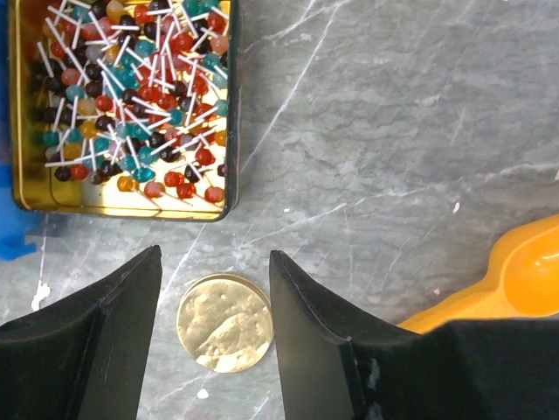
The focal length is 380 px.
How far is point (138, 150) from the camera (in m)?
0.31
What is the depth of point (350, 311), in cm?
8.6
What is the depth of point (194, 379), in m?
0.34
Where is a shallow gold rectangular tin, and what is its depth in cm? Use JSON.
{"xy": [44, 194], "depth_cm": 32.2}
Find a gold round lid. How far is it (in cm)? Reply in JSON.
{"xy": [224, 315], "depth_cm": 31.8}
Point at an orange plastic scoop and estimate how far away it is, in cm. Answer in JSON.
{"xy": [535, 282], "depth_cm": 26.6}
